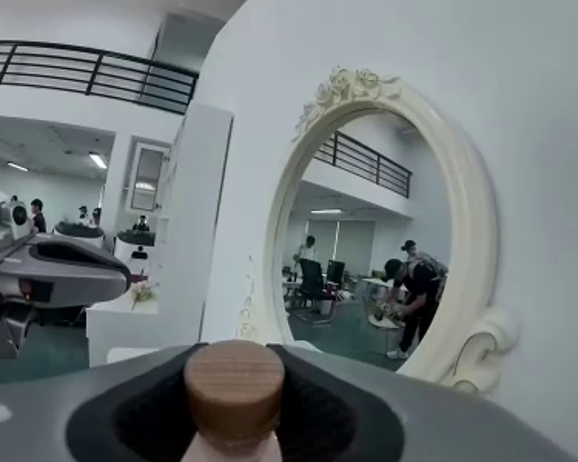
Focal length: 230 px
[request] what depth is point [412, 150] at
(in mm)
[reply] 361
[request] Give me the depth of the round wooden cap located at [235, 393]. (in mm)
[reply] 66
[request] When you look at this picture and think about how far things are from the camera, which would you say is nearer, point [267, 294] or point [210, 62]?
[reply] point [267, 294]
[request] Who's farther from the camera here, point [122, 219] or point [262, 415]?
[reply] point [122, 219]
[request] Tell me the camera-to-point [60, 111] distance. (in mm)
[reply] 1908
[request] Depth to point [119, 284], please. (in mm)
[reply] 152
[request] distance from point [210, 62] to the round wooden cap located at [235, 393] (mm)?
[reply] 3121
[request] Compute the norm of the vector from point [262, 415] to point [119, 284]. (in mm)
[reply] 154
